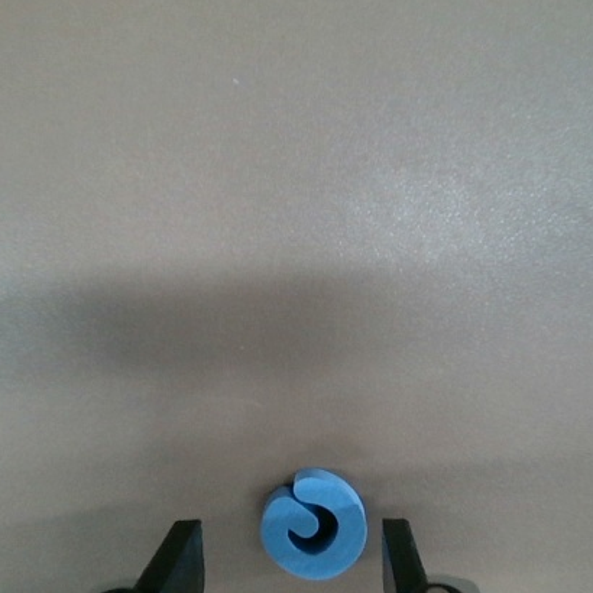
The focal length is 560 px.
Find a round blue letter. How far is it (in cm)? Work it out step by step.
Location: (310, 524)
Edges: (278, 488), (353, 564)
Size in the image = √((353 − 278)² + (564 − 488)²) = 107 px
Real size ≈ 3.2 cm
Depth = focal length × real size / size in the image = 560 × 3.2 / 107 = 16.7 cm
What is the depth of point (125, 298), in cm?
16.8
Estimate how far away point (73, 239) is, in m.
0.166
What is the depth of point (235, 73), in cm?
15.9
